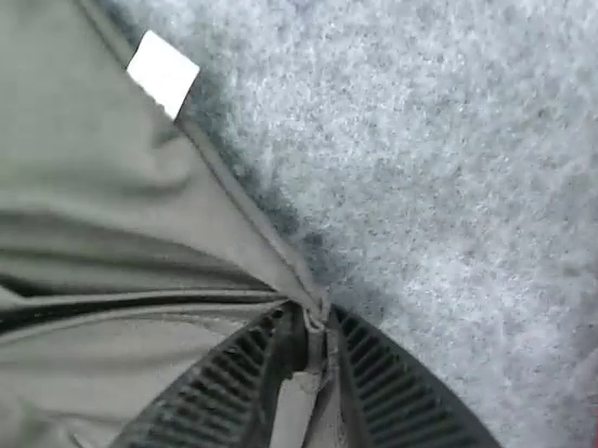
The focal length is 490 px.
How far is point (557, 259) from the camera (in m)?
0.145
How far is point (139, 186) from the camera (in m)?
0.129
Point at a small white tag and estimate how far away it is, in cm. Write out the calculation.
Location: (159, 69)
Opposite edges: (147, 93), (178, 52)
Size in pixels = sqrt((178 - 147)**2 + (93 - 52)**2) = 51 px
Physical size ~ 1.3 cm
Depth = focal length * physical size / size in pixels = 490 * 1.3 / 51 = 12.5 cm
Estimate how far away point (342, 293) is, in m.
0.153
